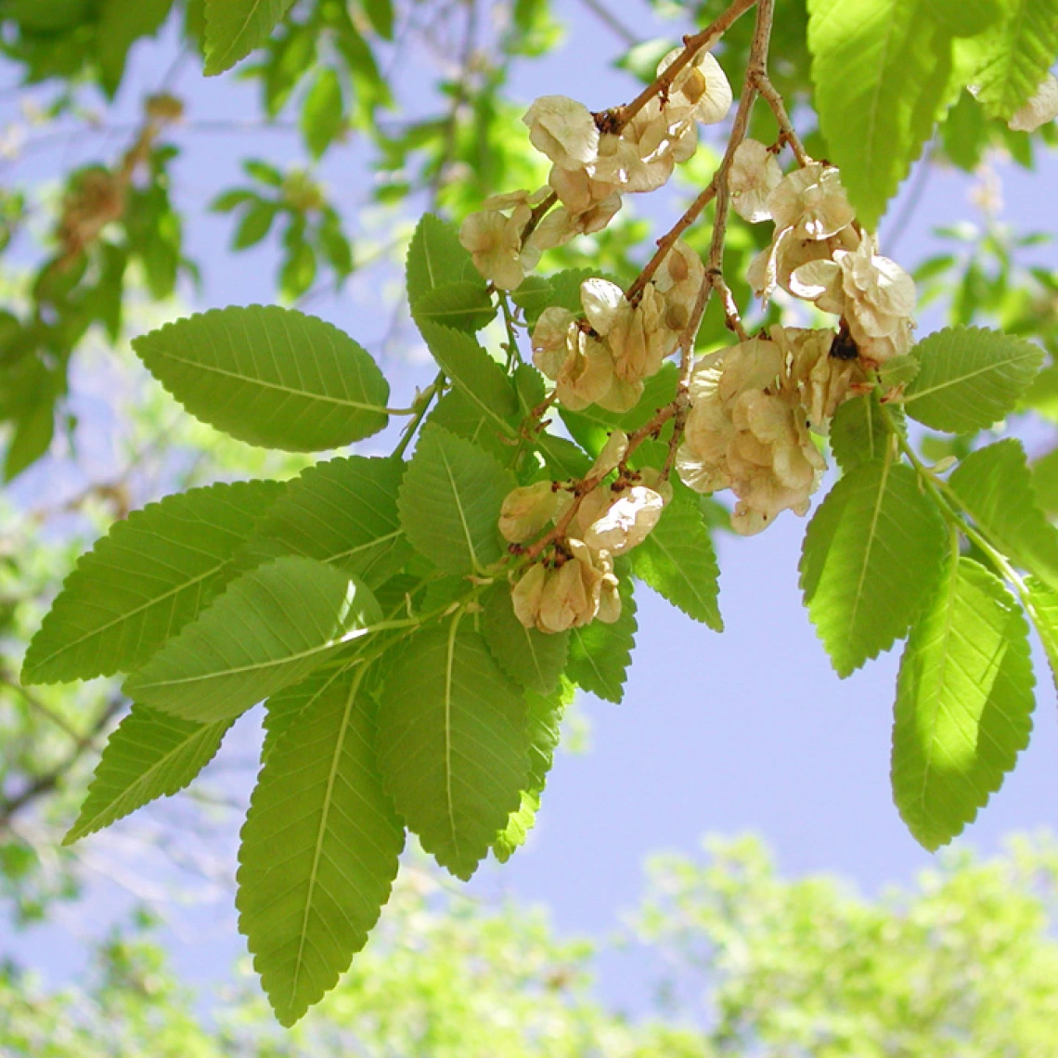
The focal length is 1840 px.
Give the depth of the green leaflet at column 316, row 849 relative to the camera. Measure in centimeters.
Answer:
32
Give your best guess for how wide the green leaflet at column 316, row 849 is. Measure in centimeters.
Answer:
3
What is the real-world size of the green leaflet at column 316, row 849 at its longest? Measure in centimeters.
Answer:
6
